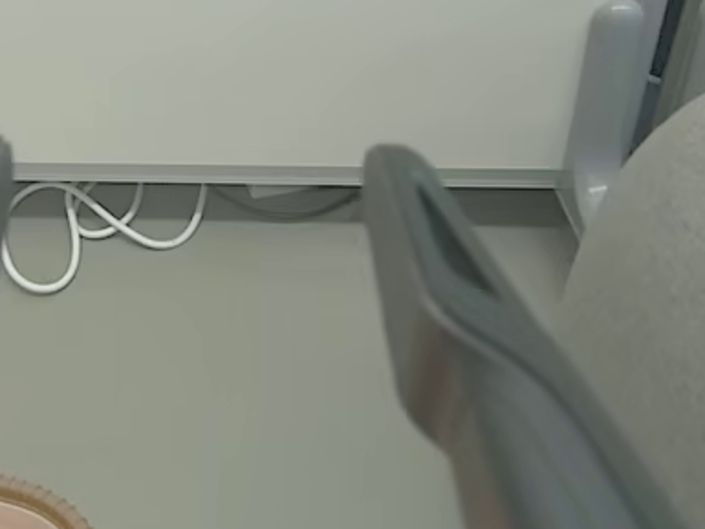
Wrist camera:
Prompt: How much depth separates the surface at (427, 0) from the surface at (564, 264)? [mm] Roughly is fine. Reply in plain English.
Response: The depth offset of the surface at (564, 264) relative to the surface at (427, 0) is 147 mm.

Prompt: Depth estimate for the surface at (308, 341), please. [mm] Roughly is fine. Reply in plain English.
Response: The depth of the surface at (308, 341) is 753 mm.

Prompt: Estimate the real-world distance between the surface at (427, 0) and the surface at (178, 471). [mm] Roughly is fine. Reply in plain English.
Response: Measured point to point, the surface at (427, 0) and the surface at (178, 471) are 397 mm apart.

